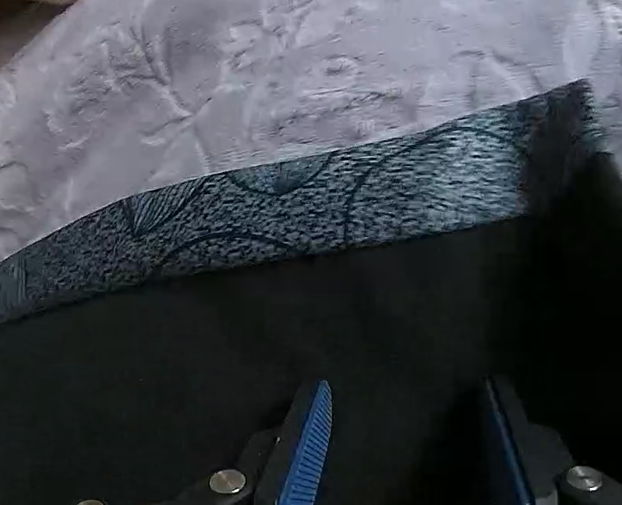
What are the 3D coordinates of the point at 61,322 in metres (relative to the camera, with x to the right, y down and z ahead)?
(-0.104, 0.027, 0.177)

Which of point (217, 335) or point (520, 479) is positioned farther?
point (217, 335)

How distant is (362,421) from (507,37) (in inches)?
5.50

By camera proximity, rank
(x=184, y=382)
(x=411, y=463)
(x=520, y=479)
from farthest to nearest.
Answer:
(x=184, y=382) > (x=411, y=463) > (x=520, y=479)

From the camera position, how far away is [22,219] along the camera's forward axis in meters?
0.23

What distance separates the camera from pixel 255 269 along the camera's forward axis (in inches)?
6.06

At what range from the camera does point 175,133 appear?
0.20m

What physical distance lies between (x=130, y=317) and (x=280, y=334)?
2.39 inches

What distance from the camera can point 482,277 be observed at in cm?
12.8

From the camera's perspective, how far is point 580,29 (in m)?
0.14

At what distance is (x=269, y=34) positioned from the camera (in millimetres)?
183

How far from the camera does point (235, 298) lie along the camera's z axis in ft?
0.50

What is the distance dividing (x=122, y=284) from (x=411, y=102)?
12.3 cm

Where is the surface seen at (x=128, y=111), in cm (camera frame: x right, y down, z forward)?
(-9.0, -6.7, 21.2)

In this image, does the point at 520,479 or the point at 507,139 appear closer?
the point at 520,479

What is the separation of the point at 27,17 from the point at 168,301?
1.252ft

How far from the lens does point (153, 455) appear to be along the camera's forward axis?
136 mm

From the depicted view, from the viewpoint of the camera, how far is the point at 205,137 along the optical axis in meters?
0.19

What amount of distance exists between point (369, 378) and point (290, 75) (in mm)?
114

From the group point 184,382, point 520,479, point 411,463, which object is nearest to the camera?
point 520,479

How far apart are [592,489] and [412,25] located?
0.527 ft

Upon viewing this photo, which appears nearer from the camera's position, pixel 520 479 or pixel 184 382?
pixel 520 479

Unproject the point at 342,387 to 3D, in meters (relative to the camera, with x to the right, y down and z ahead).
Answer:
(0.008, 0.037, 0.128)
